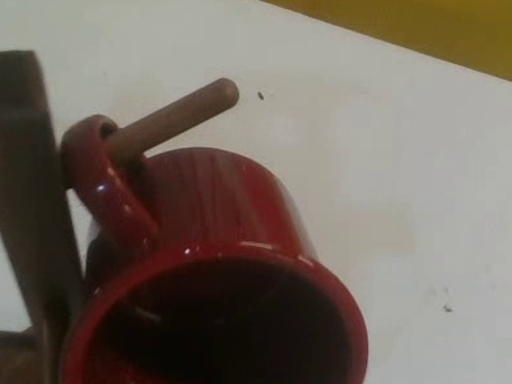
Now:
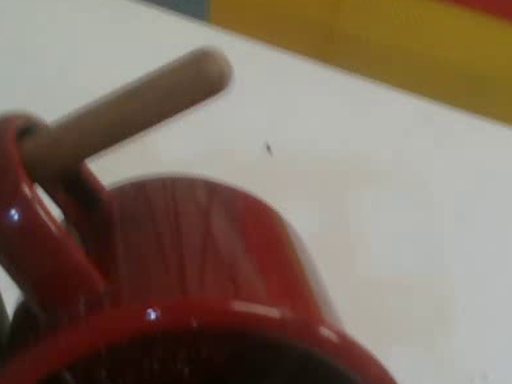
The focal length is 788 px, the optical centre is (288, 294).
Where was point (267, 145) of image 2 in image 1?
[259, 94]
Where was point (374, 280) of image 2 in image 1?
[352, 209]
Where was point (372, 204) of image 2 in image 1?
[351, 142]
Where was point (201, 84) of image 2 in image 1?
[222, 100]
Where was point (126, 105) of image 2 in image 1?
[173, 115]
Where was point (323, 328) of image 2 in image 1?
[302, 258]
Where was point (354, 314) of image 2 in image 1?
[336, 238]
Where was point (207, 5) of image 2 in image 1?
out of view
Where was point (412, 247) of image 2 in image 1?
[385, 180]
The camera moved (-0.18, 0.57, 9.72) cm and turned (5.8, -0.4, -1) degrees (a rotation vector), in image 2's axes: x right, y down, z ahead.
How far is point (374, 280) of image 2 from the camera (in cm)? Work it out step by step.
In image 1: (352, 209)
Lens distortion: small
Without the rotation = (352, 209) rotated by (-5.8, 0.4, 1) degrees = (358, 290)
Disparity in x = 358 - 374 = -16 px
Pixels from centre = 358 - 288 = 70 px
Depth = (focal length * move right - pixels from centre * move ahead) / disparity = (788 * (-0.18) - 70 * 9.72) / (-16) = (-141.84 - 680.4) / (-16) = -822.24 / (-16) = 51.4 cm
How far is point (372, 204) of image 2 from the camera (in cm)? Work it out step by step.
In image 1: (351, 142)
Lens distortion: small
Without the rotation = (351, 142) rotated by (-5.8, 0.4, 1) degrees = (358, 225)
Disparity in y = 225 - 204 = 21 px
Pixels from centre = 225 - 294 = -69 px
Depth = (focal length * move down - pixels from centre * move ahead) / disparity = (788 * 0.57 - (-69) * 9.72) / 21 = (449.16 - (-670.68)) / 21 = 1119.84 / 21 = 53.3 cm
